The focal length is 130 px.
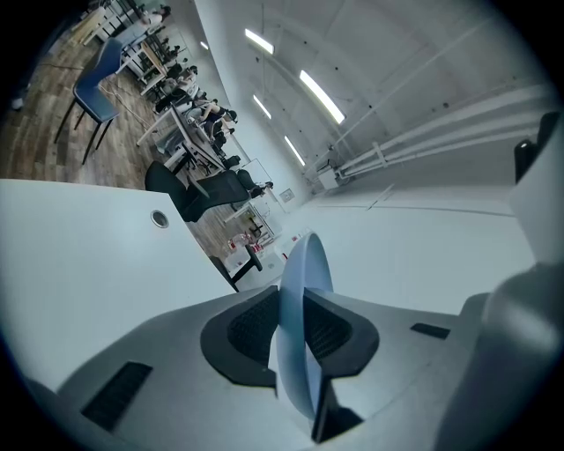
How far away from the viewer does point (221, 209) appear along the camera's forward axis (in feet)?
10.39

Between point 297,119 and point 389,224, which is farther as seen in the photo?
point 297,119

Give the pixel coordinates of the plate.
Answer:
[300, 308]

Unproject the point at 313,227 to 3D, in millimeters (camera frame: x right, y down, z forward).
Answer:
(484, 57, 2305)

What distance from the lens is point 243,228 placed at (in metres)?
3.90

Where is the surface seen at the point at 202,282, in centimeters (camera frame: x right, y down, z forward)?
(-24.8, 17.3, 34.2)

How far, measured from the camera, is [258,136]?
4.89 meters

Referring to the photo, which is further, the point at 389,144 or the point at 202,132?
the point at 202,132

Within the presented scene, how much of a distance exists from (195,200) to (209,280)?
74.3 cm

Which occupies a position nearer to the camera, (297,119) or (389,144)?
(389,144)

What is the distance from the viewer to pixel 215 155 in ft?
6.74

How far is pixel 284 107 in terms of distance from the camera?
3961 millimetres

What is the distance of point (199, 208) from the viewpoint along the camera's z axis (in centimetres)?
104.8

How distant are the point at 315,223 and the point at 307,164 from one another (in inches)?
126.06

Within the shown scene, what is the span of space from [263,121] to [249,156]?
5.596 ft

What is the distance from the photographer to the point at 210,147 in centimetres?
197.3

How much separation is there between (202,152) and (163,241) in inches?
65.44

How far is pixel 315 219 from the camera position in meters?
2.62
